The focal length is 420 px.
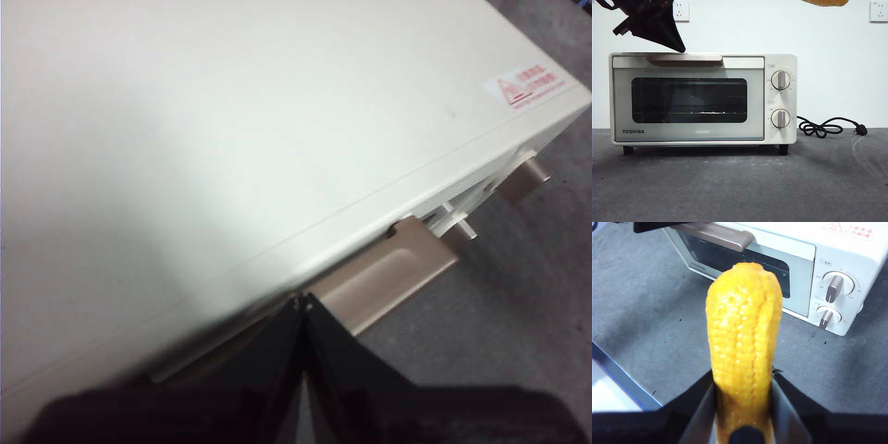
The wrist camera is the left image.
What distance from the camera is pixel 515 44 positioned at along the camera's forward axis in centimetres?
23.9

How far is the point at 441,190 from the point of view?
0.180 m

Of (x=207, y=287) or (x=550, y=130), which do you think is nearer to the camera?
(x=207, y=287)

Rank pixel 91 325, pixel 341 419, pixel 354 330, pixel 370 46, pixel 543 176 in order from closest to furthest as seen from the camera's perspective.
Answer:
pixel 341 419 → pixel 91 325 → pixel 354 330 → pixel 370 46 → pixel 543 176

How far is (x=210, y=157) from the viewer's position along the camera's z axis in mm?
161

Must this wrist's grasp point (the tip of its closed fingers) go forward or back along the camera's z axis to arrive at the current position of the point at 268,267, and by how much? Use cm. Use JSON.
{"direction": "forward", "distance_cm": 2.0}

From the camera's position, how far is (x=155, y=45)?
18.5 cm

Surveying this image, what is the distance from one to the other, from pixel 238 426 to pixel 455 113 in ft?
0.607

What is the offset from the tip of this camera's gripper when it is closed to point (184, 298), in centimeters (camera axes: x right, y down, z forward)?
(-3.8, -0.6, 0.9)

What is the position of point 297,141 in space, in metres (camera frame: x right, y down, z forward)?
(-0.002, -0.033, 0.173)

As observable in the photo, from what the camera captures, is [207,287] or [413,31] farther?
[413,31]

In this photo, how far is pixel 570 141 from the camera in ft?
1.773

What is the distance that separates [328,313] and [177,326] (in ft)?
0.157

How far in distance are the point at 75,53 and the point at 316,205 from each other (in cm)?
11.8

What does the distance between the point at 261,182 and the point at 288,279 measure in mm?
40

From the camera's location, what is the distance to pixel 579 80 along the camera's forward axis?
616 millimetres

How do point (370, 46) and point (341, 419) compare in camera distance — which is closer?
point (341, 419)

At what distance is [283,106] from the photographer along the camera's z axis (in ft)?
0.594

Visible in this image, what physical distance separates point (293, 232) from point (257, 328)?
0.120 ft

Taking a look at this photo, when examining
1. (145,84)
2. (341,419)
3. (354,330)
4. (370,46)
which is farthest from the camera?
(370,46)

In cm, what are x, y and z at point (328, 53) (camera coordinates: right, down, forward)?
(1.3, -8.2, 20.4)

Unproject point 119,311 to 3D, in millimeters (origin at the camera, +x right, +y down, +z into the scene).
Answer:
(-55, 27, 127)

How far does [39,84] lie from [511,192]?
0.254 m

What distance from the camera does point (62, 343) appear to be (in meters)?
0.119

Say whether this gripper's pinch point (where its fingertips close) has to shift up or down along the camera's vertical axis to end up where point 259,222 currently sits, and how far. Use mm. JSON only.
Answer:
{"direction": "up", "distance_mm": 30}

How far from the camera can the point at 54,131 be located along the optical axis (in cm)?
15.3

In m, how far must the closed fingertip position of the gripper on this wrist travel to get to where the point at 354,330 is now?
0.032
